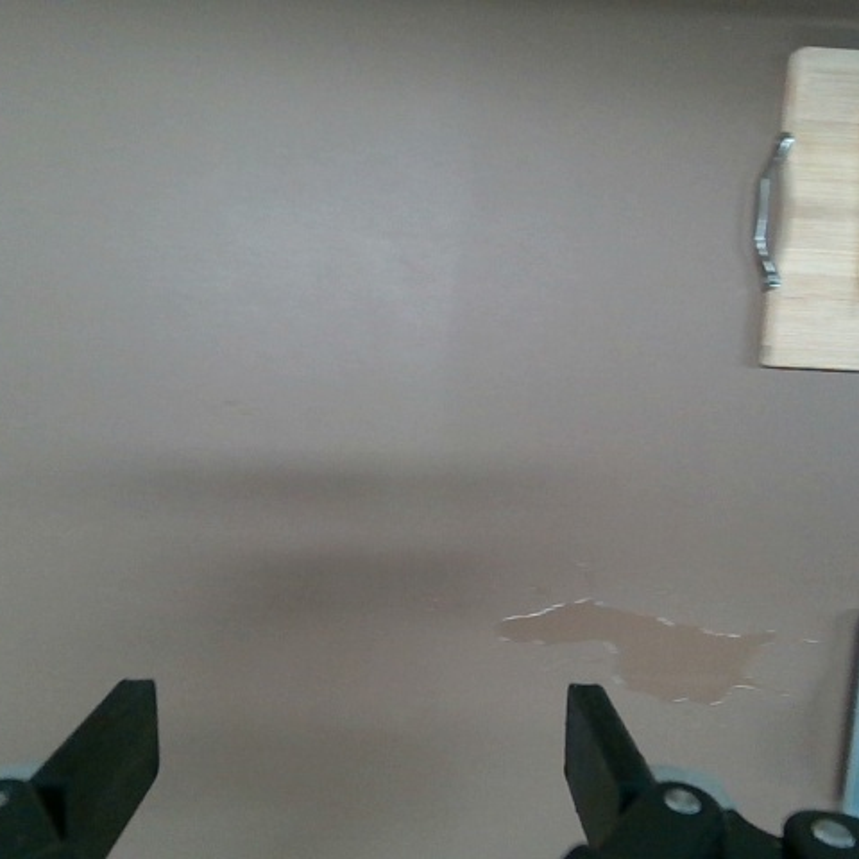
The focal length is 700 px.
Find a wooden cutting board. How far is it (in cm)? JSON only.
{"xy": [818, 323], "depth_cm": 54.9}
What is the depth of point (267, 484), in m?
0.536
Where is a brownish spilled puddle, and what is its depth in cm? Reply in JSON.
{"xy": [671, 661], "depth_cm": 58.3}
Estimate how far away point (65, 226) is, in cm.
50.0
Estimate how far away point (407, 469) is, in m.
0.544
